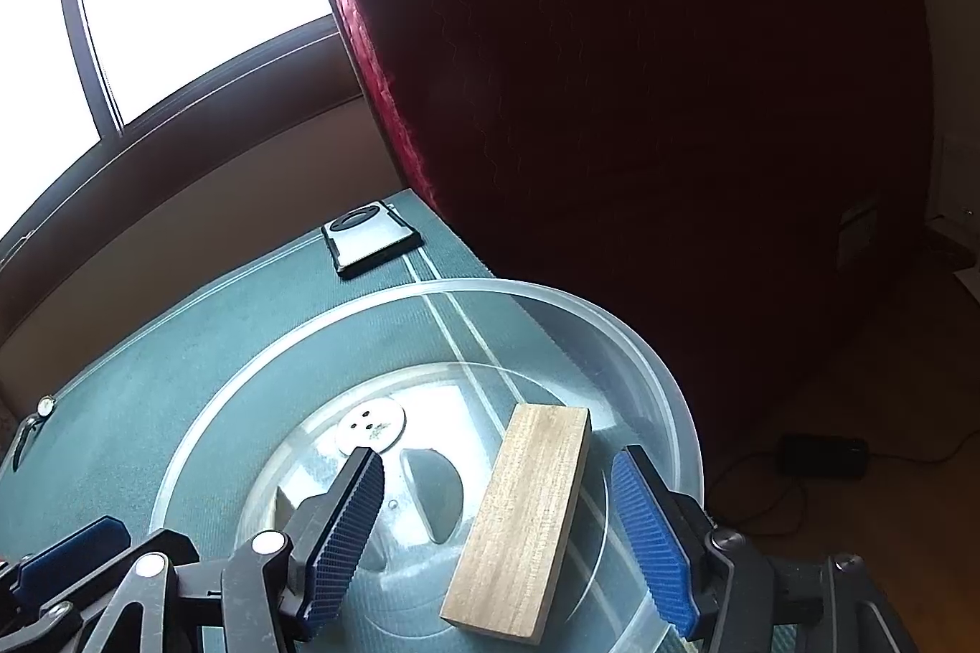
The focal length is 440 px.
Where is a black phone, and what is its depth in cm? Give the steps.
Pixel: (369, 235)
Endpoints: (330, 255), (404, 219)
Span in pixels = √((404 − 330)² + (255 − 219)²) = 82 px
Physical span ≈ 7.6 cm
Depth = focal length × physical span ÷ span in pixels = 440 × 7.6 ÷ 82 = 40.8 cm
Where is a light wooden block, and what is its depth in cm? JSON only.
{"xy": [523, 514], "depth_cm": 13.8}
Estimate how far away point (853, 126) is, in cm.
60.6
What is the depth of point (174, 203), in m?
0.522
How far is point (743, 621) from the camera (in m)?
0.052
